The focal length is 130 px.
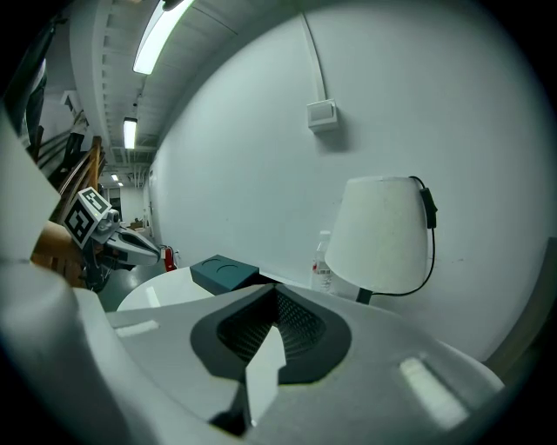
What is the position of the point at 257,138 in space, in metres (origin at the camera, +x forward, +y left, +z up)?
(0.496, 0.080, 0.343)

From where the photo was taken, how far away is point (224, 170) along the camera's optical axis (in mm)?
648

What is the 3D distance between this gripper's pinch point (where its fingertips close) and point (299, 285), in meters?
0.43

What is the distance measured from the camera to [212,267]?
0.47 meters

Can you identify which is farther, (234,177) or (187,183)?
(187,183)

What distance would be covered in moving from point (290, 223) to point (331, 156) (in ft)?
0.85

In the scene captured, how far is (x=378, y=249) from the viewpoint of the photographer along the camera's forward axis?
165 millimetres

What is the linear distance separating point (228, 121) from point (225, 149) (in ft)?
0.56

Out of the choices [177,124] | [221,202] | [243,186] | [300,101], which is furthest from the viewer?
[177,124]

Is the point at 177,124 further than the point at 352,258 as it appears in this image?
Yes

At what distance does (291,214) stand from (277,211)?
0.209ft

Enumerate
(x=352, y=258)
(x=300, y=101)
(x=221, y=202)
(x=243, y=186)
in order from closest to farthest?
(x=352, y=258), (x=300, y=101), (x=243, y=186), (x=221, y=202)

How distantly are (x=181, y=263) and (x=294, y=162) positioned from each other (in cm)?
179.8

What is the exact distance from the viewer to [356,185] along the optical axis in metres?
0.20

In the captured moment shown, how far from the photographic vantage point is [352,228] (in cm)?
20.3

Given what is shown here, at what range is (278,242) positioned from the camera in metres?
0.51

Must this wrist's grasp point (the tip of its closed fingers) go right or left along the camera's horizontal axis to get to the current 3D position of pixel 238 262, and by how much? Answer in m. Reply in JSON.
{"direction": "left", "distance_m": 0.146}

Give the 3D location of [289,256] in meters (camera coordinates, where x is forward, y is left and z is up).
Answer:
(0.485, -0.050, -0.139)

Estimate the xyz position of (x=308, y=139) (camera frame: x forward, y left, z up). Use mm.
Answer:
(381, -105, 263)

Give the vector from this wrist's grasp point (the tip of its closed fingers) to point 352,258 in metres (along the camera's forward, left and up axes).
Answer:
(0.087, -0.132, -0.010)

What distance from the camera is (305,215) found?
1.405 ft

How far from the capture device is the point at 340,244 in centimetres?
22.2

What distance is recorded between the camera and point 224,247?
743 millimetres

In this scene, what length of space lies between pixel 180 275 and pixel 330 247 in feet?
2.03

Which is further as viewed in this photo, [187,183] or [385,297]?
[187,183]

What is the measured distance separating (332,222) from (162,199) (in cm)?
242.4

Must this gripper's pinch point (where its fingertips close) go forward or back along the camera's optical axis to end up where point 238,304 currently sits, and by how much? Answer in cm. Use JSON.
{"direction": "back", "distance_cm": 3.7}
